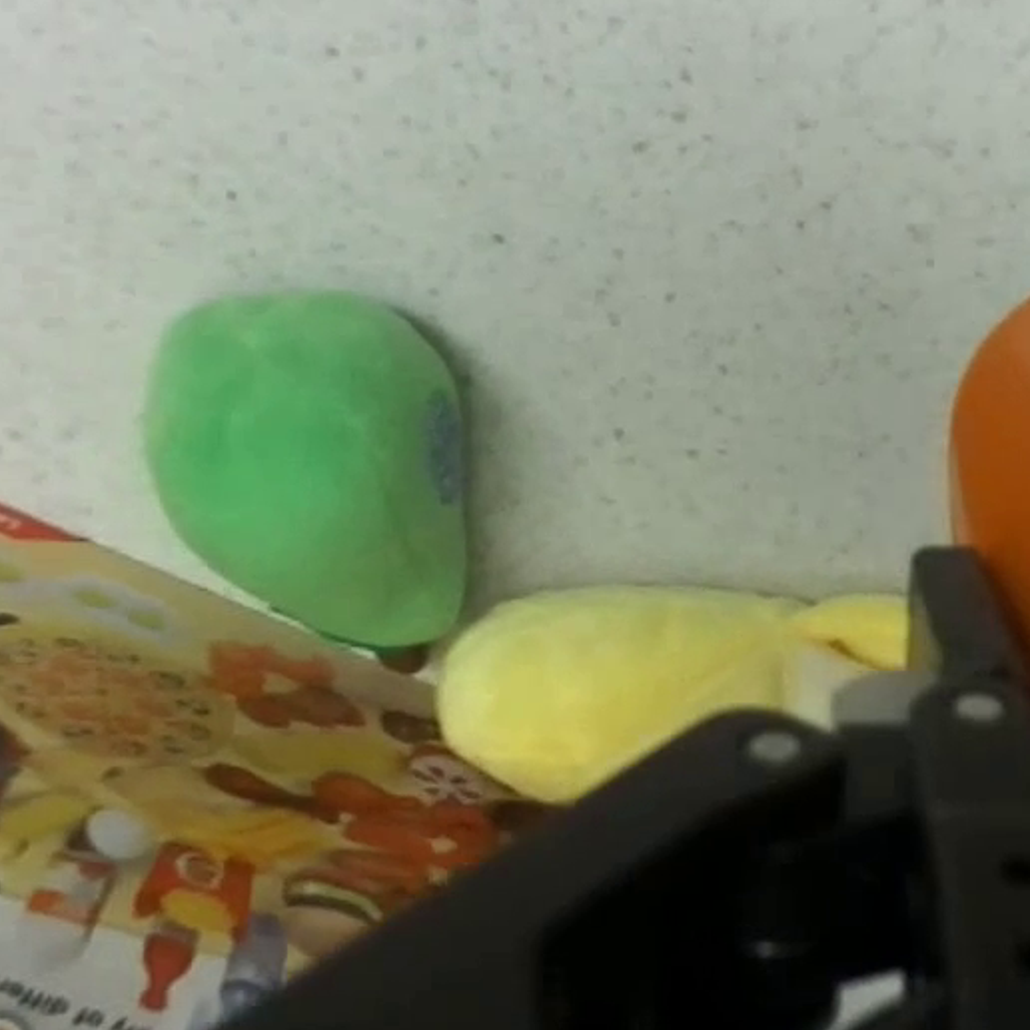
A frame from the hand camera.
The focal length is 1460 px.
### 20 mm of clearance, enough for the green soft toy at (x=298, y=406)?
no

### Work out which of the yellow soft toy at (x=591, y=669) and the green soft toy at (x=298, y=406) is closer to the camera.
green soft toy

